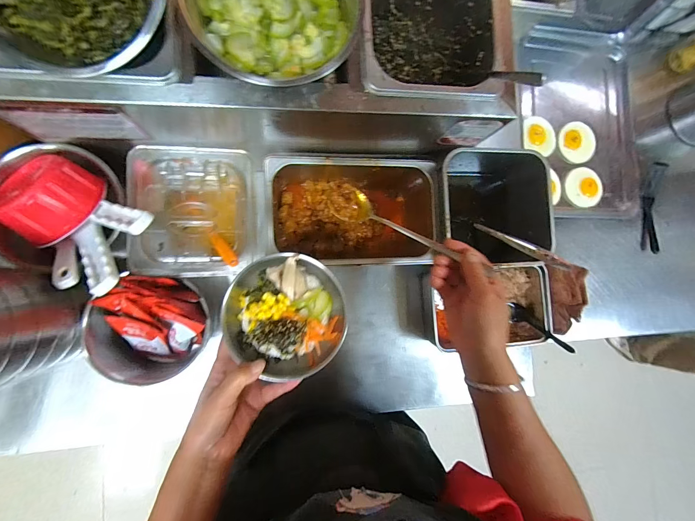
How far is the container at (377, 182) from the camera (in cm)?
52.1
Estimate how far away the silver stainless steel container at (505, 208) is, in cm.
53.7
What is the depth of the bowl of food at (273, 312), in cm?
37.5
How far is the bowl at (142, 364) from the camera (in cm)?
46.3
